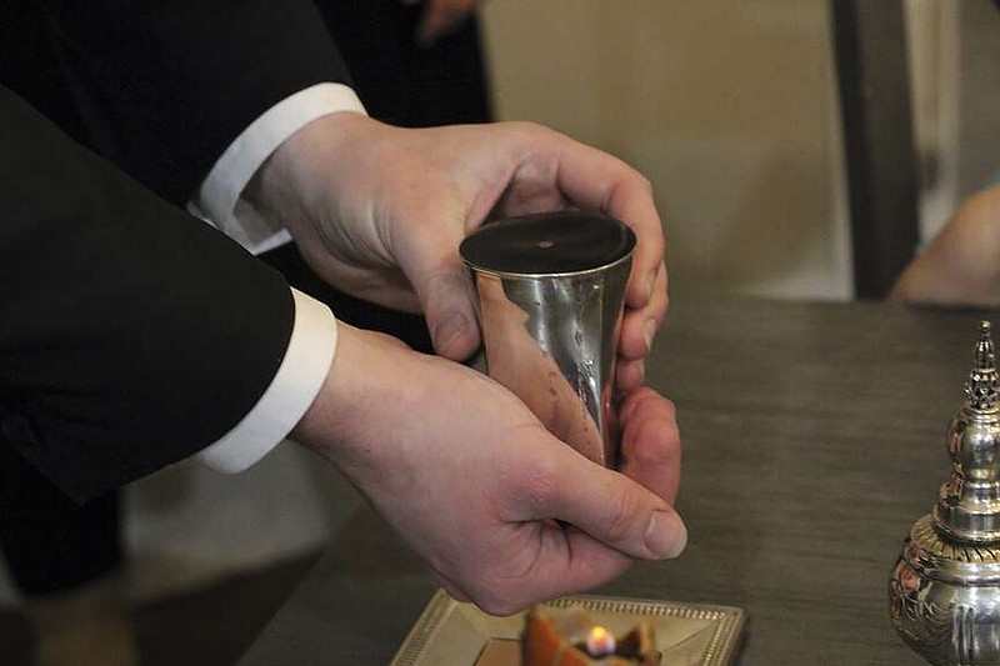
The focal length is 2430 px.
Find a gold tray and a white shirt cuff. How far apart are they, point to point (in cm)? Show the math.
Gold tray: pixel (618, 615), depth ≈ 87.9 cm
White shirt cuff: pixel (281, 391), depth ≈ 86.3 cm
Difference across the image ≈ 14.5 cm
Depth difference = 87.9 − 86.3 = 1.6 cm
Straight-line distance = √(difference across the image² + depth difference²) = √(14.5² + 1.6²) = 14.6 cm
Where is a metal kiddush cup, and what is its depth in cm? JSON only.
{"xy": [556, 319], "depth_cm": 82.8}
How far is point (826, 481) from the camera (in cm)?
95.9
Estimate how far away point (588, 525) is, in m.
0.860
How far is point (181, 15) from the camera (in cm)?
107.9
